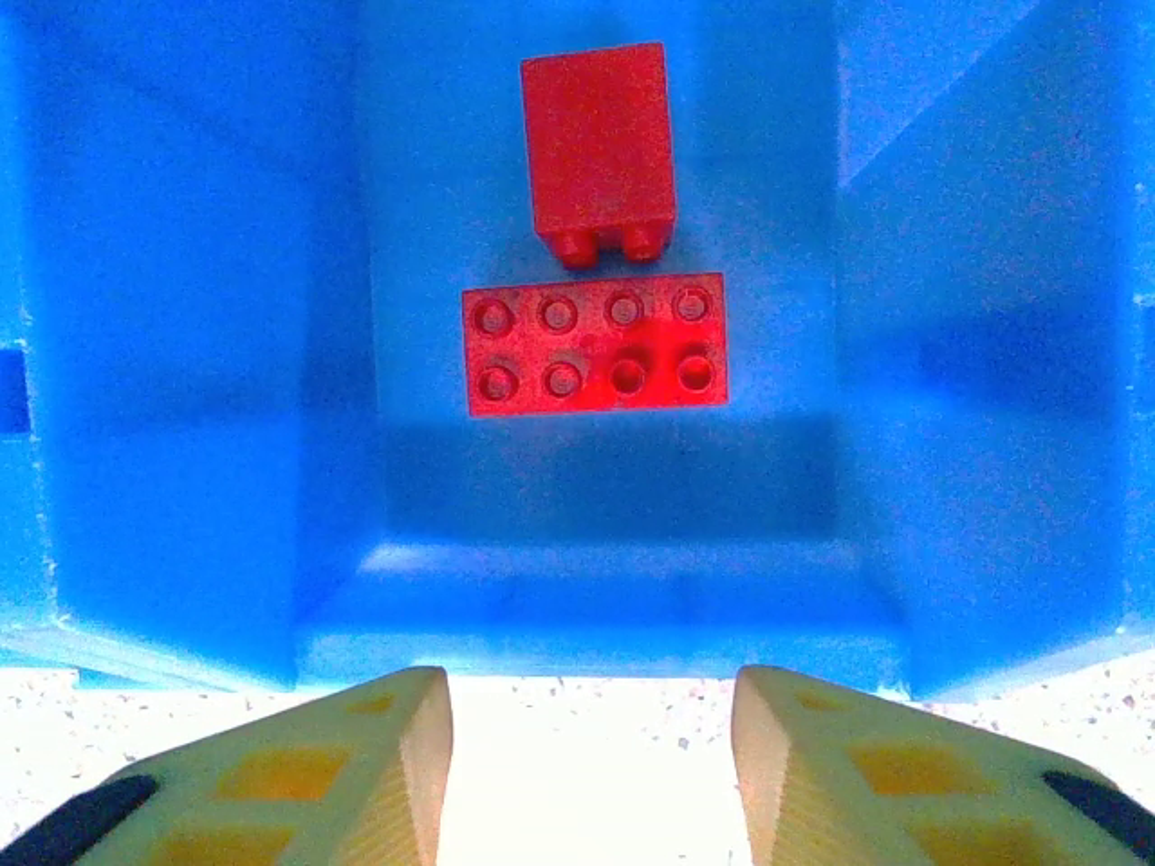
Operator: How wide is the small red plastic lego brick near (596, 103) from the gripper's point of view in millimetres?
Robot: 31 millimeters.
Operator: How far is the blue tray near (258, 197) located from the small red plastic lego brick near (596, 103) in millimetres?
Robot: 74 millimeters.
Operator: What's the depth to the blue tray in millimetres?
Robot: 141 millimeters.
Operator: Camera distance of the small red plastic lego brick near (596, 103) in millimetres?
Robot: 154 millimeters.
